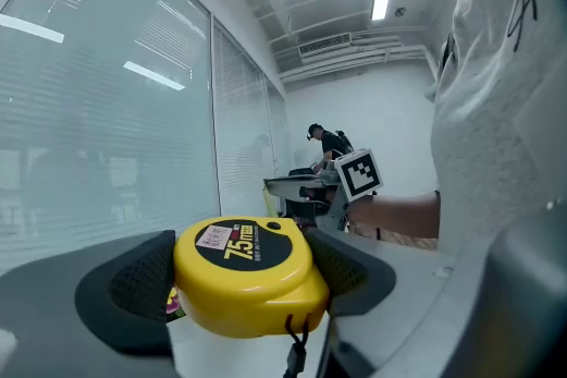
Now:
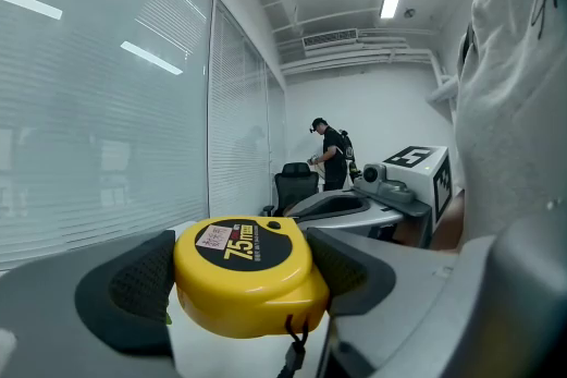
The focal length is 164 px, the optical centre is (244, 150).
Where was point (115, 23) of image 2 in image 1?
[119, 46]
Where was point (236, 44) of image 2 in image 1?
[234, 56]
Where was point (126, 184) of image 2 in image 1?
[137, 198]
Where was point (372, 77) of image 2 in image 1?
[369, 79]
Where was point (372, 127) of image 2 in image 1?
[372, 129]
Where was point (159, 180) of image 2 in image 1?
[167, 192]
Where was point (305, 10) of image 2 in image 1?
[298, 19]
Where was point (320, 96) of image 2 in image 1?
[320, 101]
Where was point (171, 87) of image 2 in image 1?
[174, 103]
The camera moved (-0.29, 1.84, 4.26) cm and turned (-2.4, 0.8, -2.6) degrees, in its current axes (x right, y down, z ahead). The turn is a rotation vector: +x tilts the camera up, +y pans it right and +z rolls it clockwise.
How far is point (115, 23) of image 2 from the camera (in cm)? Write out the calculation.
Match in image 1: (119, 46)
Lens distortion: too large to triangulate
Depth ≈ 41.8 cm
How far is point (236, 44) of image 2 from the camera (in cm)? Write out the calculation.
Match in image 1: (234, 56)
Lens distortion: too large to triangulate
Depth ≈ 128.5 cm
